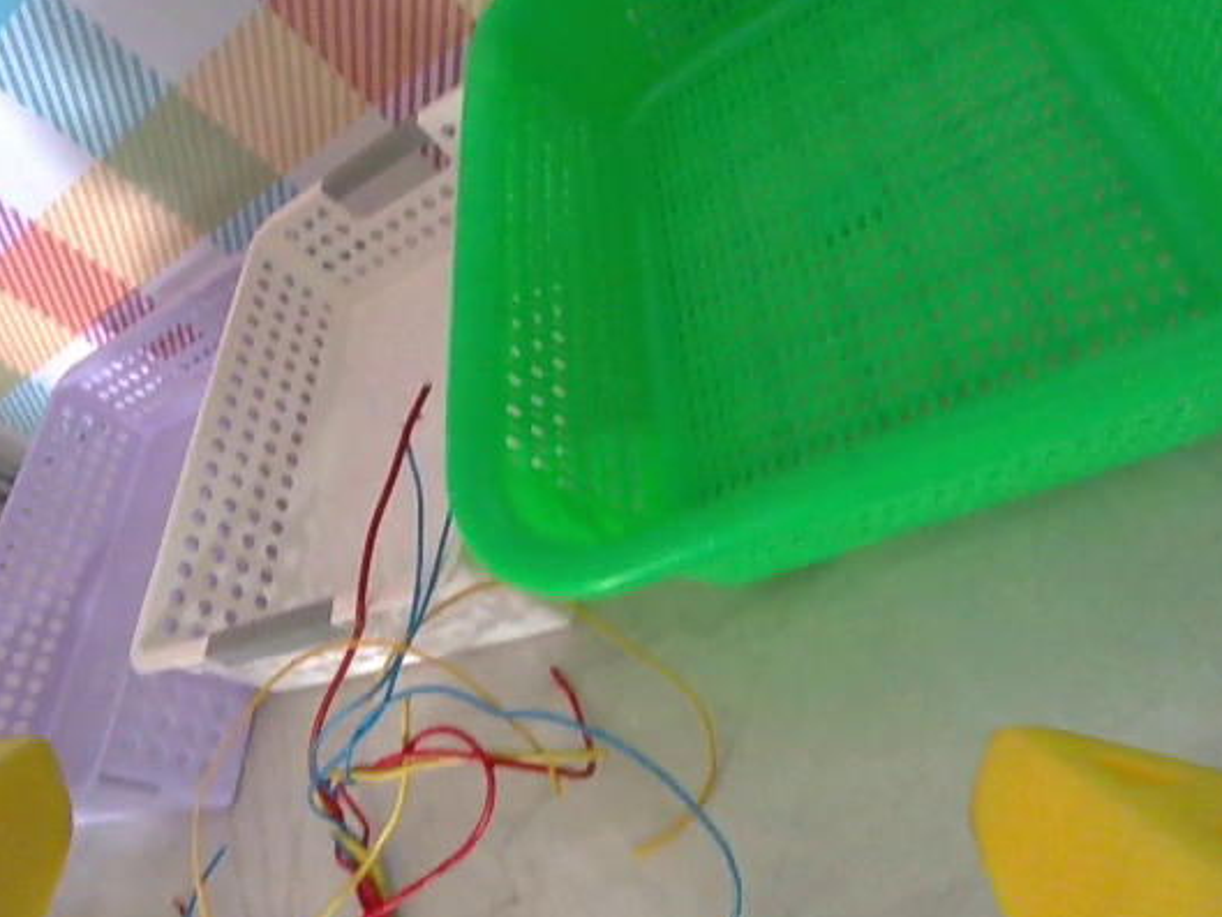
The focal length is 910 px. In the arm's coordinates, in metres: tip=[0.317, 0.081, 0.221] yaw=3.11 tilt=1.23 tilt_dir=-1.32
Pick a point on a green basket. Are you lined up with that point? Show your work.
Green basket: at (853, 213)
Where the gripper would land if lowered straight down: below the image
Gap right in the image ≈ 0.025 m
Gap up in the image ≈ 0.271 m
Image right, in the arm's axes = (cos(yaw), sin(yaw)) = (cos(3.11), sin(3.11)) = (-1.000, 0.032)
Image up, in the arm's axes = (-sin(yaw), cos(yaw)) = (-0.032, -1.000)
Move = gap right × image right + gap up × image up = 0.025 × (-1.000, 0.032) + 0.271 × (-0.032, -1.000) = (-0.034, -0.270) m
Goal = tip + move = (0.317, 0.081) + (-0.034, -0.270) = (0.283, -0.189) m
Length of the move = √((-0.034)² + (-0.270)²) = 0.272 m
Lined up (within 0.02 m)? 0.272 ≥ 0.02, so no
